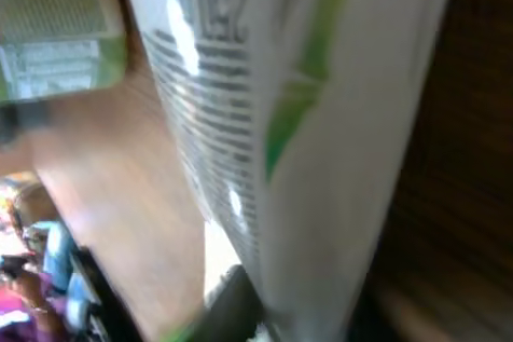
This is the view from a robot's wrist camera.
Question: left/right + up/down from the tool axis to the tube at column 308, row 124
(in cm) Use signs: + is right and up.
Answer: (0.3, 5.0)

